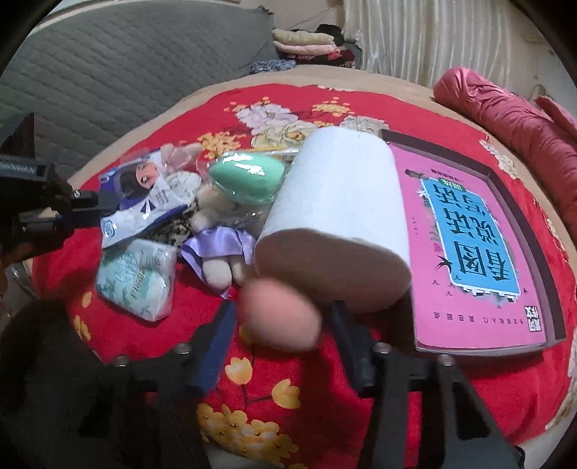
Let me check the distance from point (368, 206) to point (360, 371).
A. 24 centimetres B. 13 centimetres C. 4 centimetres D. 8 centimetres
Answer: D
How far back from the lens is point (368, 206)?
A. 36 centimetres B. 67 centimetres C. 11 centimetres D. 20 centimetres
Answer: C
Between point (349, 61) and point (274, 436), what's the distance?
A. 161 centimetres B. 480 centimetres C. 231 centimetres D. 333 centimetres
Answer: C
